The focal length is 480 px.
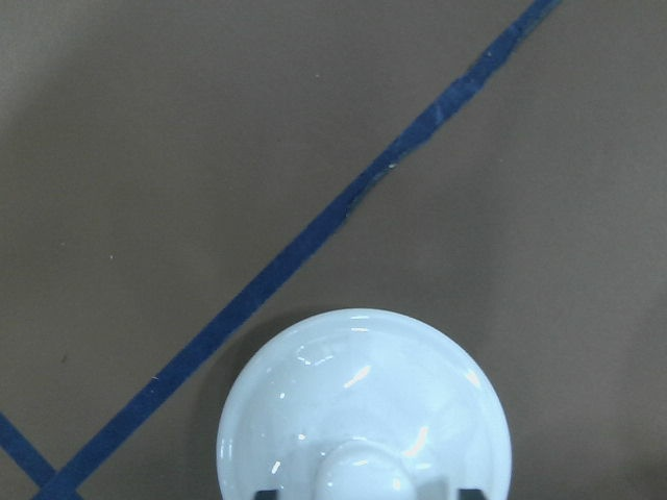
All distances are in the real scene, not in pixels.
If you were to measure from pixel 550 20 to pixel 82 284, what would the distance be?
0.681ft

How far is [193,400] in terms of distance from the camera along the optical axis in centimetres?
19.0

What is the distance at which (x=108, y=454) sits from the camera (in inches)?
7.51

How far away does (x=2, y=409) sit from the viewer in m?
0.192

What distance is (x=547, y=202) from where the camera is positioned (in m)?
0.183

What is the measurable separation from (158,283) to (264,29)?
0.107 m

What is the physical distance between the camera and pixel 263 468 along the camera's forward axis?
176 mm

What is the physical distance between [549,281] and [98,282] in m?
0.174

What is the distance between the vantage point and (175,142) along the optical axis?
0.189 meters

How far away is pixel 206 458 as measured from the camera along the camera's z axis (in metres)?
0.189

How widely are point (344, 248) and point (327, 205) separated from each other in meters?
0.018

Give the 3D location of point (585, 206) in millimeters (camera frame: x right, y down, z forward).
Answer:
(95, -17, 182)

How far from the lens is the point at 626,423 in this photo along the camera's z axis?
18.1 cm

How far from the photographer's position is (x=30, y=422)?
0.191 metres

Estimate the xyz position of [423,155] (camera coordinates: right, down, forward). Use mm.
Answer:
(34, -37, 185)

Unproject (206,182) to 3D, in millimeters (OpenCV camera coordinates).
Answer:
(-49, -27, 189)

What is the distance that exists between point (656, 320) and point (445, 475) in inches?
3.86

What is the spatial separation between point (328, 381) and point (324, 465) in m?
0.028
